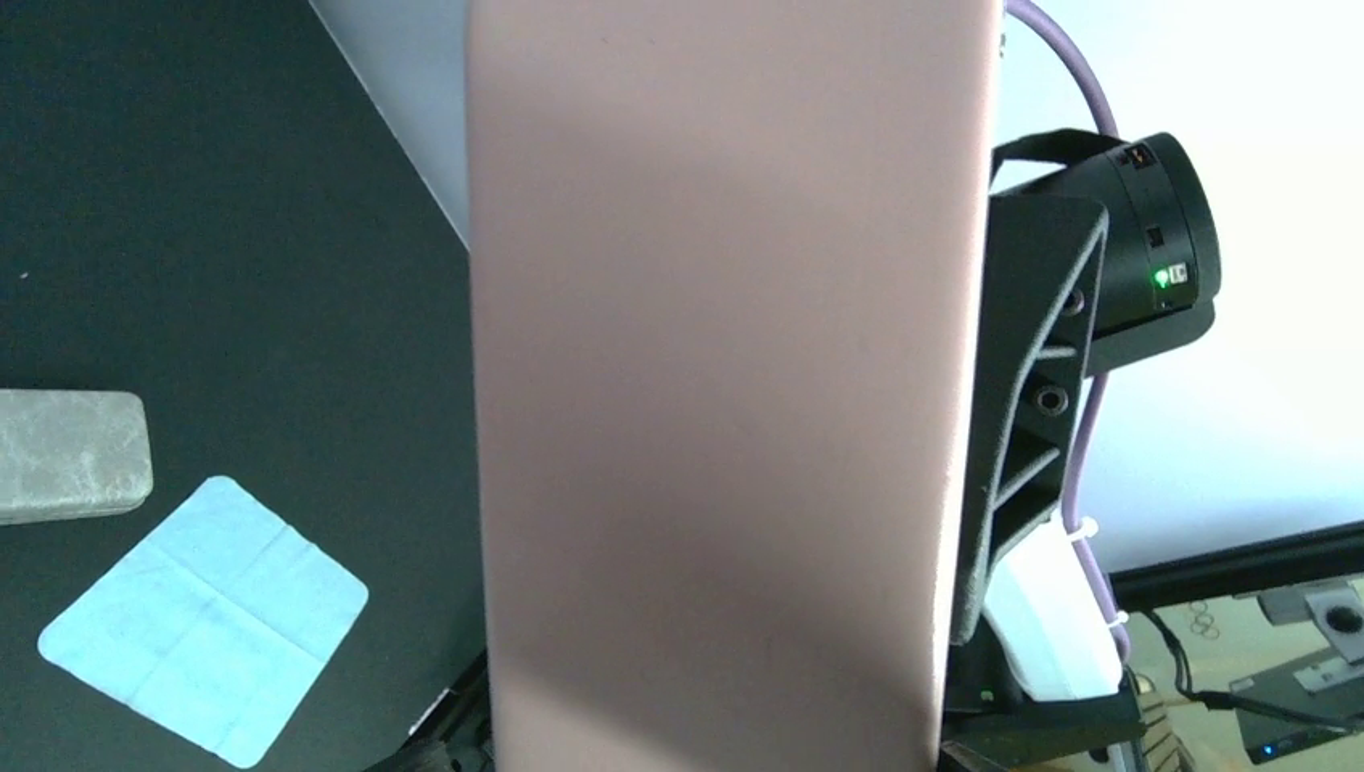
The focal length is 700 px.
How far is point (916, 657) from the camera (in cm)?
7.9
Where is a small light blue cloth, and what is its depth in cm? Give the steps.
Position in the image: (201, 634)
Opposite edges: (122, 558), (308, 688)
Size in pixels = sqrt((308 - 122)^2 + (688 - 558)^2) = 227 px
Actual size ≈ 13.7 cm
Distance from the camera = focal length * actual size / size in pixels = 700 * 13.7 / 227 = 42.2 cm
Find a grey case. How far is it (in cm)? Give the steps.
Position in the image: (73, 433)
Opposite edges: (76, 391), (76, 517)
Size in pixels = 517 - 391 = 126 px
Actual size ≈ 7.0 cm
Distance from the camera = focal length * actual size / size in pixels = 700 * 7.0 / 126 = 38.9 cm
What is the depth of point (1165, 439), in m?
0.630
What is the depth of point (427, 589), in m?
0.556
